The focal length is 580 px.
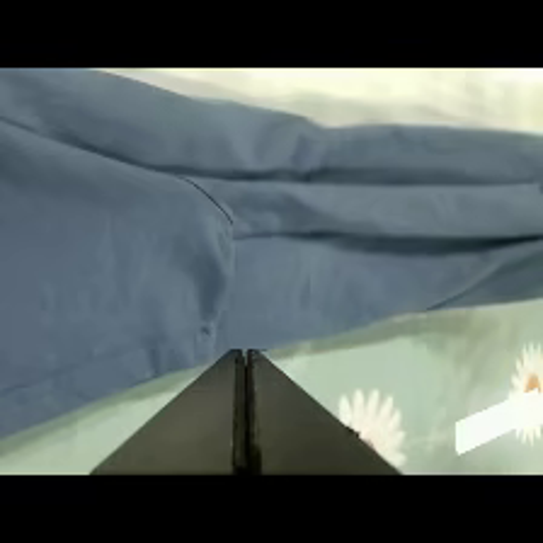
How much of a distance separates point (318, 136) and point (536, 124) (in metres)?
0.375

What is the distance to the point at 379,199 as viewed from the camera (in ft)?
1.338

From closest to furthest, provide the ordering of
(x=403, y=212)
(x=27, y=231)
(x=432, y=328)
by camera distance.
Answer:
1. (x=27, y=231)
2. (x=403, y=212)
3. (x=432, y=328)

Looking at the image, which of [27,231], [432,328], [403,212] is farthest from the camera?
[432,328]

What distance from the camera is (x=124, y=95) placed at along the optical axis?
1.014ft

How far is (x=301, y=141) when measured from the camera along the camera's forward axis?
38.1 cm

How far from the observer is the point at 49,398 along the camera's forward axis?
28.5 centimetres

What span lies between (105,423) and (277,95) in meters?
0.235

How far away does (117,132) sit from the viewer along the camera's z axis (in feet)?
1.009

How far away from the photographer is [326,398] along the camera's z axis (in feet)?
1.378

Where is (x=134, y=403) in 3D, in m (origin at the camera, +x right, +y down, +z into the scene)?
(-0.065, 0.067, 0.318)

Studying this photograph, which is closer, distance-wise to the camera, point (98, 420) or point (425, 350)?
point (98, 420)

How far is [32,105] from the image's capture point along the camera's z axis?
28.3 cm

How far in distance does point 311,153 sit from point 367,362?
6.66 inches

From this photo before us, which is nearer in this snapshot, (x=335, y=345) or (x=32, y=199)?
(x=32, y=199)

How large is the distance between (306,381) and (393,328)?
0.105 metres

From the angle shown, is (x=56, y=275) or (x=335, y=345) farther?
(x=335, y=345)

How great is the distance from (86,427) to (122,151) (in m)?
0.147

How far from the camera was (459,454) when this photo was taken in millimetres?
543

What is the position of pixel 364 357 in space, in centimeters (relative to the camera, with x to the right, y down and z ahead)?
(8.6, 5.9, 44.9)

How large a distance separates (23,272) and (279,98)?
0.686ft

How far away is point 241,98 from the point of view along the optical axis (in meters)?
0.370

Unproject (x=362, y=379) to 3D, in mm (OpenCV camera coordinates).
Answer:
(84, 76, 448)
